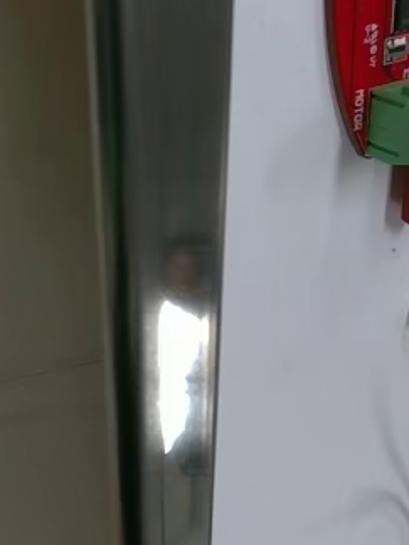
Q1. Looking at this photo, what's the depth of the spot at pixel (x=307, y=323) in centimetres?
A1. About 16.6 cm

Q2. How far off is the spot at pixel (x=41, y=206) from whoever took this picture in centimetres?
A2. About 11.6 cm

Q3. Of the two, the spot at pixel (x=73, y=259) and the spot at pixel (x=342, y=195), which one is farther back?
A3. The spot at pixel (x=342, y=195)

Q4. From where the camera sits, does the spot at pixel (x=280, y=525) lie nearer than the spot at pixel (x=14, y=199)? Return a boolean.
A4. False

